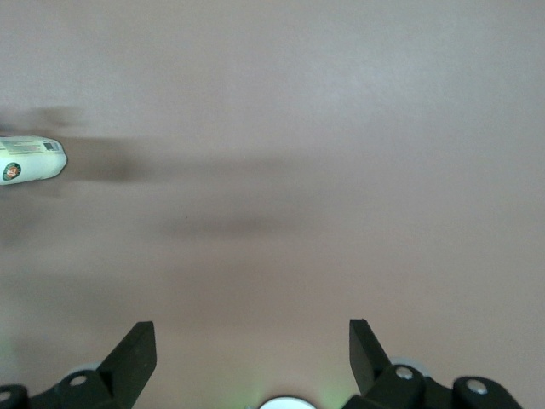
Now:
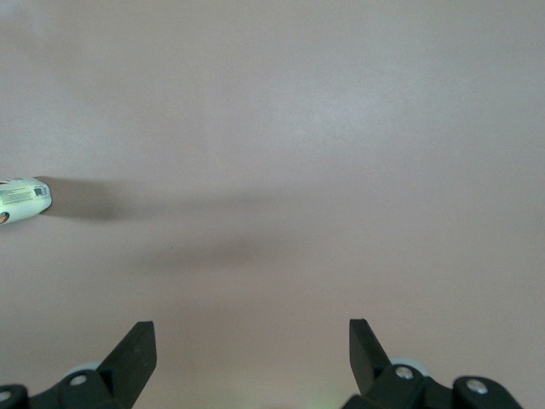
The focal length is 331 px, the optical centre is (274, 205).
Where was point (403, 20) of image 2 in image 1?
out of view
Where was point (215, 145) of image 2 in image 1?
[238, 106]
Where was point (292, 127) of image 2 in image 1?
[325, 89]
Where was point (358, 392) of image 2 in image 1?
on the gripper
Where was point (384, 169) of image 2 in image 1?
[428, 143]
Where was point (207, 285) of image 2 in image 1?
[222, 258]
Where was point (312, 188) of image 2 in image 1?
[343, 161]
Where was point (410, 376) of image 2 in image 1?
on the gripper
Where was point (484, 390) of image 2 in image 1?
on the gripper
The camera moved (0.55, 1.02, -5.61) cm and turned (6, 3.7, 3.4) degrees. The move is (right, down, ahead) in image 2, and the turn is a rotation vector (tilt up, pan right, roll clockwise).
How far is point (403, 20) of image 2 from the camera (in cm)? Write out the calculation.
In image 1: out of view, so can't triangulate
Depth by eye ≈ 55.4 cm
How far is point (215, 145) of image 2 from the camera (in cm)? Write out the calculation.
In image 1: (238, 106)
Lens distortion: small
Corrected for the turn = (238, 106) rotated by (-6, -3.7, -3.4) degrees = (213, 145)
Disparity in x = 213 − 215 = -2 px, too small to triangulate
Depth by eye ≈ 60.0 cm
